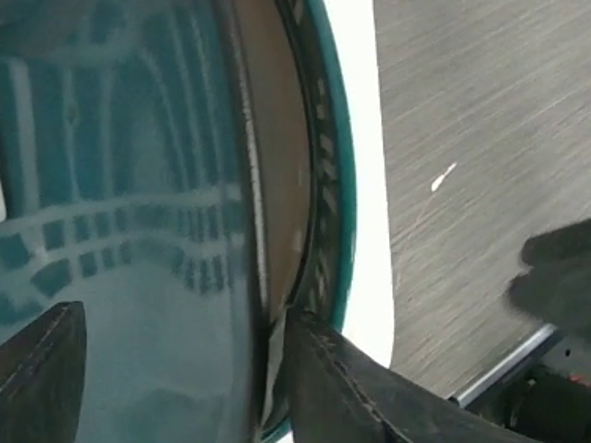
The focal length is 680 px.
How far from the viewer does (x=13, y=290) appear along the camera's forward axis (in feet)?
0.78

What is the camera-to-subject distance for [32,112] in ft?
0.67

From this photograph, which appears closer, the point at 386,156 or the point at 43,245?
the point at 43,245

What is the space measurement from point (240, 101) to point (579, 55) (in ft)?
1.52

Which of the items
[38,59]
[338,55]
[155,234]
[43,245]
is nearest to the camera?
[338,55]

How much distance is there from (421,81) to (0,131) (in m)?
0.28

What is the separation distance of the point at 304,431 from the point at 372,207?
4.56 inches

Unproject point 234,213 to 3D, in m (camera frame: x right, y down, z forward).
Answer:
(-0.012, -0.001, 0.132)

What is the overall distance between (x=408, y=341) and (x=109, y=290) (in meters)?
0.31

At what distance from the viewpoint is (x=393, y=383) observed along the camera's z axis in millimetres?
99

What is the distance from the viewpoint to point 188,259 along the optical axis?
147 mm

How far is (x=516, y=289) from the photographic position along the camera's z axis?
0.24 m

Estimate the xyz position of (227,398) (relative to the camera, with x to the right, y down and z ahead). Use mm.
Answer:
(-15, 37, 143)

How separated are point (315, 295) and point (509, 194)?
386 millimetres

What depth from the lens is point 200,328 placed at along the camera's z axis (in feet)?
0.48

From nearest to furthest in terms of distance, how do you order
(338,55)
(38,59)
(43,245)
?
(338,55), (38,59), (43,245)

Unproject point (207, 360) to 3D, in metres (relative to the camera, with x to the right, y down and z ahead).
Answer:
(-0.019, 0.030, 0.146)

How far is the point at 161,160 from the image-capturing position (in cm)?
15.0

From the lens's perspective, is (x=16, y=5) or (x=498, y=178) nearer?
(x=16, y=5)

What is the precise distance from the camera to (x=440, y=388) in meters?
0.49

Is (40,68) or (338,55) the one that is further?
(40,68)

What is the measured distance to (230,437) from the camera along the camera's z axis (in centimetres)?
14.6

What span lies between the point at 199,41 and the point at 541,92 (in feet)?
1.39
